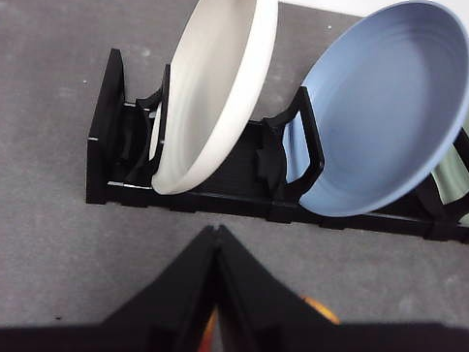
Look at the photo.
<question>Down or up in the picture: which way must the black plate rack seen at 217,184 go to end up at the blue plate seen at 392,108?</question>
<answer>up</answer>
<question>Which way along the left-right axis of the frame is the hand from the blue plate seen at 392,108?</question>
<answer>left</answer>
<question>Across the image, toward the blue plate seen at 392,108, which way does the black plate rack seen at 217,184 need to go? Left or right?</question>
<answer>right</answer>
